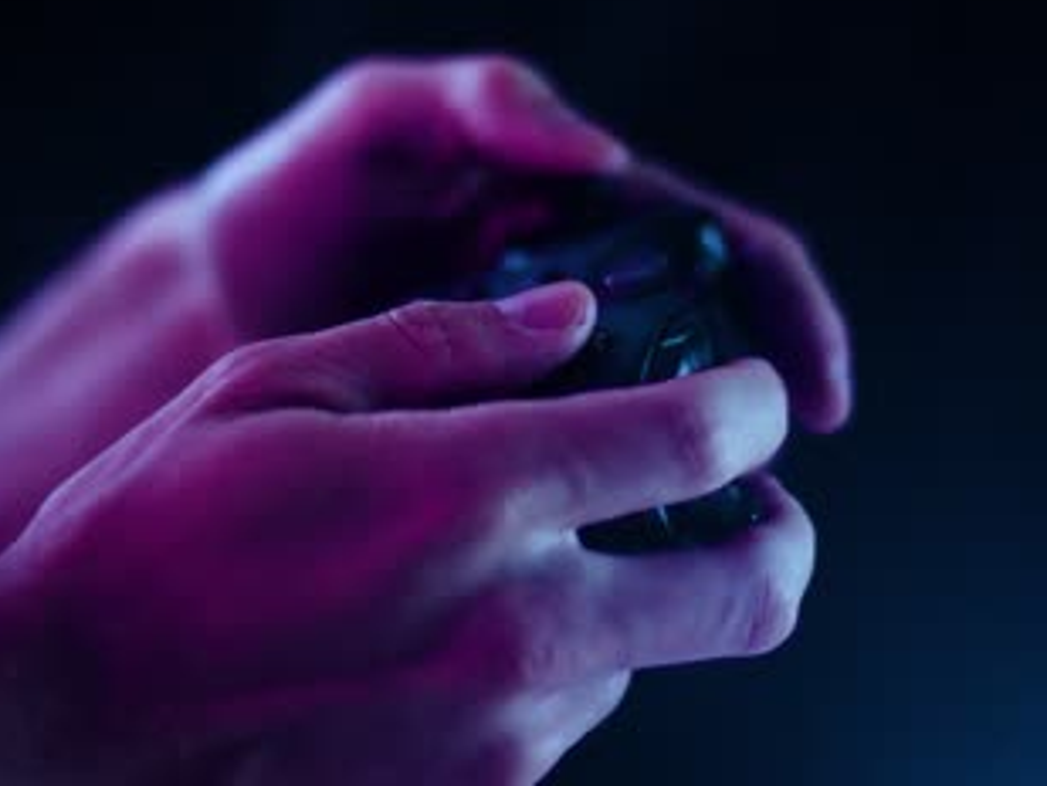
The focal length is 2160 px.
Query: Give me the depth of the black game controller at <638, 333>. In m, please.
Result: about 0.414 m
